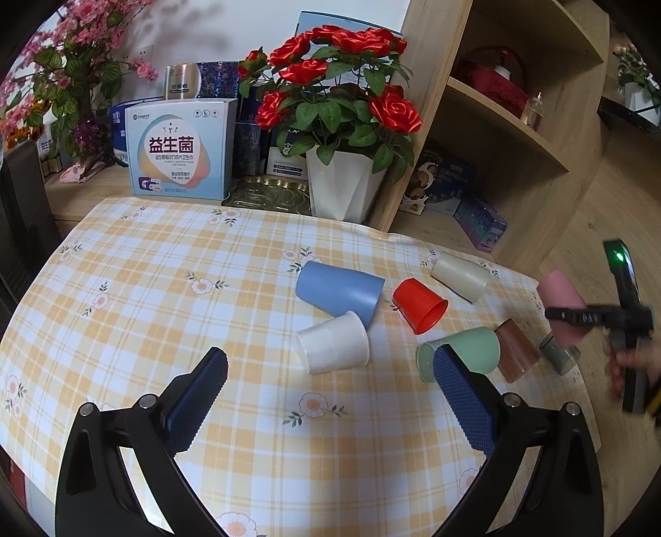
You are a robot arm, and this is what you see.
Looking at this photo, what's the depth of the printed box at (180,155), in inches? Reply in plain English.
The printed box at (180,155) sits 17.5 inches from the camera.
Going by depth from the camera, is the checked tablecloth at (174,289) the nearer one relative to the white pot at (343,186)?
yep
Please tell me the depth of the surface at (175,224) as seen from the camera. Report lengths in inches. Reply in plain English.
The surface at (175,224) appears at a camera distance of 15.8 inches.
Pick the farther one: the surface at (194,155) or the surface at (210,440). Reply in plain English.
Between the surface at (194,155) and the surface at (210,440), the greater distance from the camera belongs to the surface at (194,155).
i need the depth for the surface at (322,252)
Report lengths in inches. Reply in plain English.
The surface at (322,252) has a depth from the camera of 17.2 inches.
